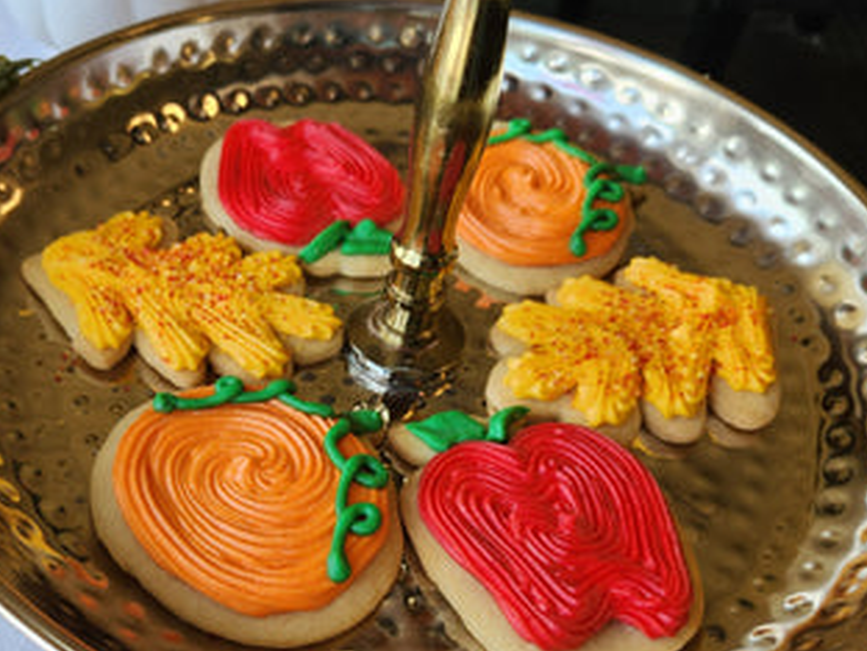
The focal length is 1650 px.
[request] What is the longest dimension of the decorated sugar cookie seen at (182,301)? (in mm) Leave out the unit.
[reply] 91
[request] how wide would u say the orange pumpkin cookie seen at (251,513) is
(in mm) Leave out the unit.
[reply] 81
